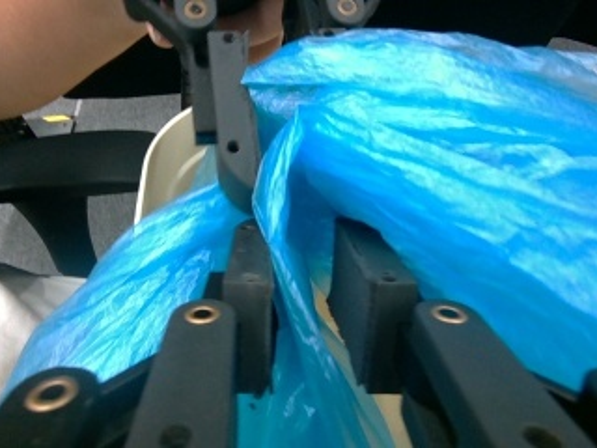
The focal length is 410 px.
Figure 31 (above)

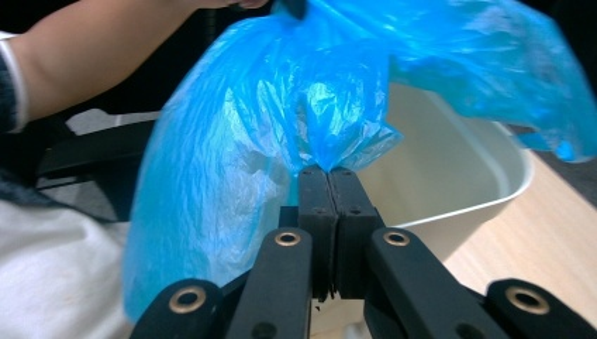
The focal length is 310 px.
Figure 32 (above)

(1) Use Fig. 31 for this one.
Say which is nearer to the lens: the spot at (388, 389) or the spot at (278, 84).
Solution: Should be the spot at (388, 389).
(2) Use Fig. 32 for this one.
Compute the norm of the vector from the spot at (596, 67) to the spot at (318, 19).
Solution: Approximately 1749 mm.
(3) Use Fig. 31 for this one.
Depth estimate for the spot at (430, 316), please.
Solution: Its depth is about 71 mm.
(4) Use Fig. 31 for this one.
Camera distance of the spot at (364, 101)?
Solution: Depth: 95 mm.
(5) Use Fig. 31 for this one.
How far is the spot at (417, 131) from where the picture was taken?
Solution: Estimated at 97 mm.
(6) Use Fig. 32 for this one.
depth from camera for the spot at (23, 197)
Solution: 356 mm from the camera.
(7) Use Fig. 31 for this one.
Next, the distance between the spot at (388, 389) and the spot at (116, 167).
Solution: About 442 mm.
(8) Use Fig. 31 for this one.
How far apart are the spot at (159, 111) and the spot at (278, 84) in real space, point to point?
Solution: Best guess: 1540 mm.
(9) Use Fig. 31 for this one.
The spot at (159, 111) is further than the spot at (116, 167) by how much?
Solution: by 1062 mm
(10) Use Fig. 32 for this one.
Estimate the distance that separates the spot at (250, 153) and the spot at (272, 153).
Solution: Somewhere around 12 mm.
